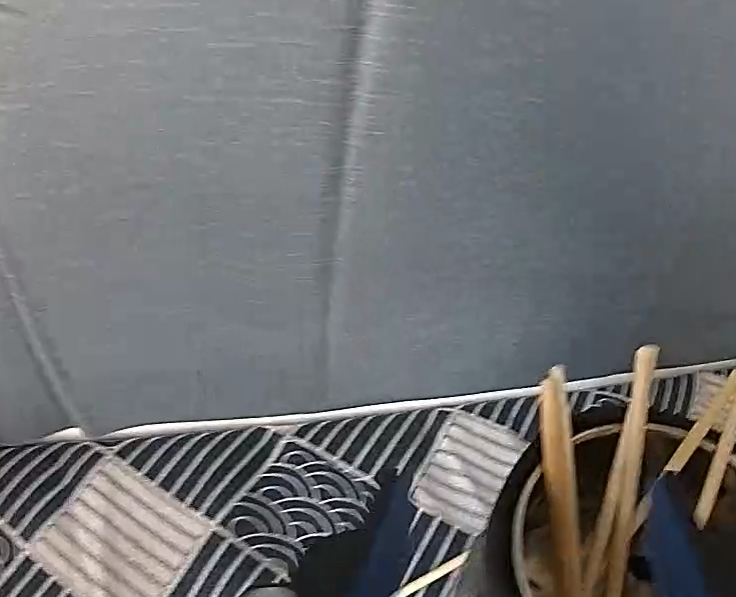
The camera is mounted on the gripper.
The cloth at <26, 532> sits 27.4 centimeters from the camera.
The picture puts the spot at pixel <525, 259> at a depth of 31.0 centimeters.
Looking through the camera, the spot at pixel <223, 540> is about 29.3 centimeters away.
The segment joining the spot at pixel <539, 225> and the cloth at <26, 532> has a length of 31.2 centimeters.
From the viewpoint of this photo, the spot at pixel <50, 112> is 20.6 centimeters away.
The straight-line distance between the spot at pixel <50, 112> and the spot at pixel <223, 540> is 21.3 centimeters.
